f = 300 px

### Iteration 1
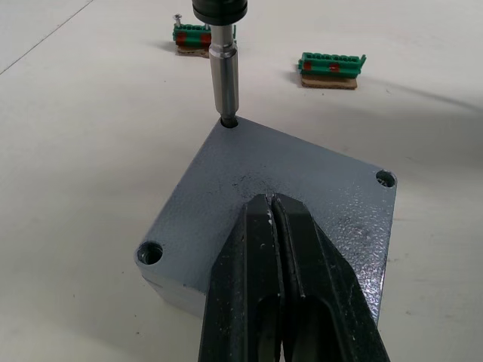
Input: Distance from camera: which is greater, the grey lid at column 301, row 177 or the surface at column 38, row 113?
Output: surface at column 38, row 113
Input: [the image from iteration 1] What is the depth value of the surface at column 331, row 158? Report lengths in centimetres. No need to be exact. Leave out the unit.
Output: 12

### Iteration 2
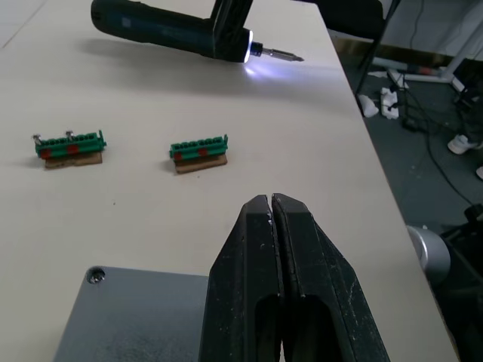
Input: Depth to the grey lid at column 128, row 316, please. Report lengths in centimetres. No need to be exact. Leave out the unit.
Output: 11
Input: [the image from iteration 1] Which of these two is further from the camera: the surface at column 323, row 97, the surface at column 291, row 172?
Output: surface at column 323, row 97
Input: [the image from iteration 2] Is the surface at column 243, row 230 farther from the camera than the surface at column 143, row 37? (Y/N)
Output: N

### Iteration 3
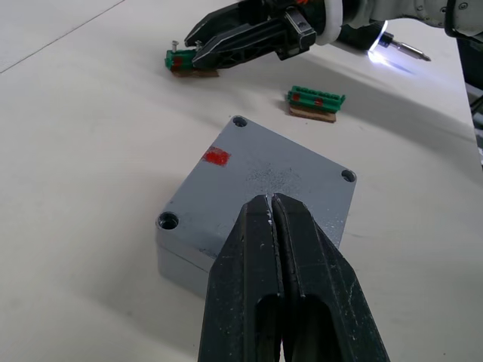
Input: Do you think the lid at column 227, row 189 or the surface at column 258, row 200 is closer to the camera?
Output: surface at column 258, row 200
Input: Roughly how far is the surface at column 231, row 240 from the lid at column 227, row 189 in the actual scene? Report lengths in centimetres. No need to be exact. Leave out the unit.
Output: 5

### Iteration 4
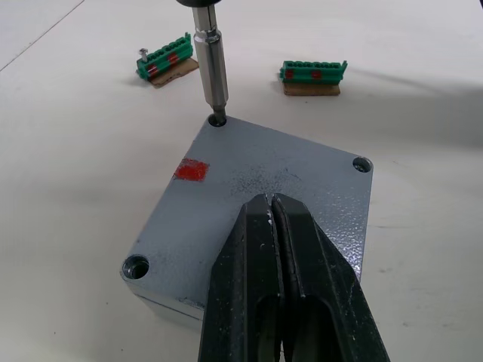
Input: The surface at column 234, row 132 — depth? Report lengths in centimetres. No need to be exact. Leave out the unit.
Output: 12
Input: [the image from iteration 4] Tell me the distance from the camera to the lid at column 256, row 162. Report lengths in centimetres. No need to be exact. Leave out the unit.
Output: 11
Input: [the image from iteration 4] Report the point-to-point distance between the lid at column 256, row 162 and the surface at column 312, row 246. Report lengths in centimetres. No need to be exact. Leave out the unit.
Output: 5
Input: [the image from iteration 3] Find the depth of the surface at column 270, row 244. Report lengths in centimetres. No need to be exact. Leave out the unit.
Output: 7
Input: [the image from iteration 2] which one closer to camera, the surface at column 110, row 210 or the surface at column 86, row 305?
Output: surface at column 86, row 305
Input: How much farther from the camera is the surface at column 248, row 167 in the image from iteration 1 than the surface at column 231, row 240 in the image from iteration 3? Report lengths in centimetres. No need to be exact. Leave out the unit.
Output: 4
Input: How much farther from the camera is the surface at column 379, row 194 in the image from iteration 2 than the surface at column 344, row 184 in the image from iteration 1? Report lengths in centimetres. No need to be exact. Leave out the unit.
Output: 13
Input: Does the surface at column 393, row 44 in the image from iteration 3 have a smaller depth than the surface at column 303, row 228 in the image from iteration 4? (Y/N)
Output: N
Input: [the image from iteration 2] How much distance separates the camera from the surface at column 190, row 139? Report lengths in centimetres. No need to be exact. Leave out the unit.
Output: 25
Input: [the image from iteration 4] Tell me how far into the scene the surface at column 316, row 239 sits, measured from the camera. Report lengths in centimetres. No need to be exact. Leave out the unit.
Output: 7
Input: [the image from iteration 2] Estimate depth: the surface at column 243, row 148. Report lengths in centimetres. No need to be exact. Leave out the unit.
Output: 25
